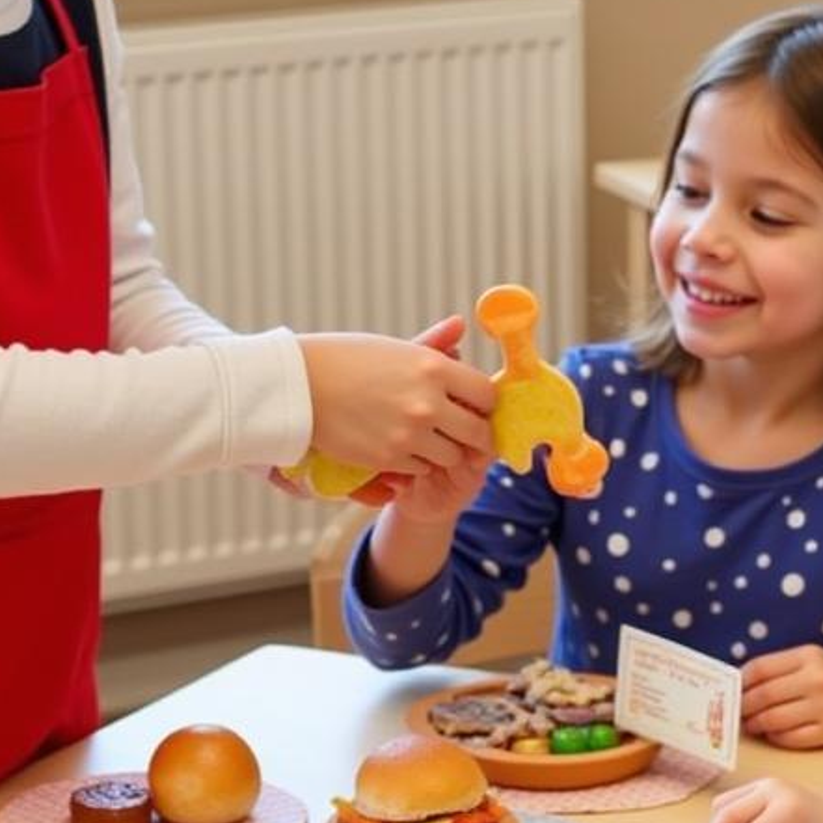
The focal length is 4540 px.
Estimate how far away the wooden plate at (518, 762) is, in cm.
331.5
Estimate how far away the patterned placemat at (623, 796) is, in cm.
330.7
